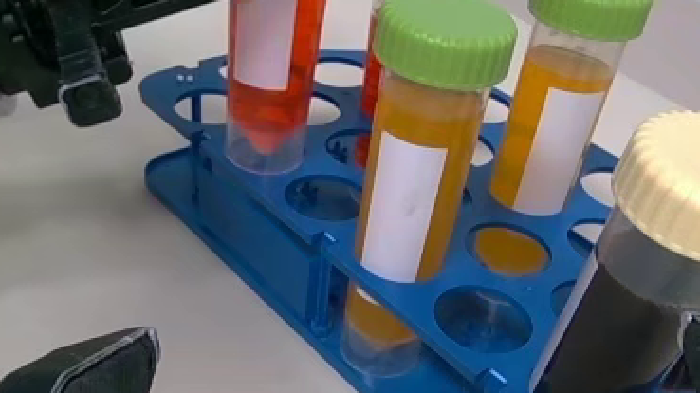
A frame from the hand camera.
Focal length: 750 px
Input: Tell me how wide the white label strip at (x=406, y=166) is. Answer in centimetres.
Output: 1.7 centimetres.
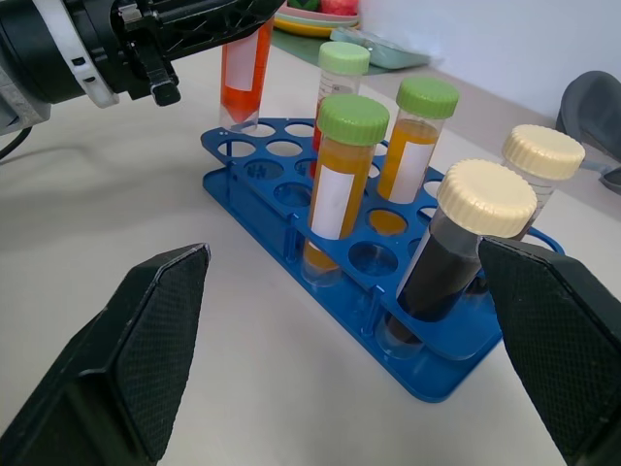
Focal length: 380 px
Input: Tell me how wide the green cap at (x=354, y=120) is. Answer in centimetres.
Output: 3.3 centimetres.
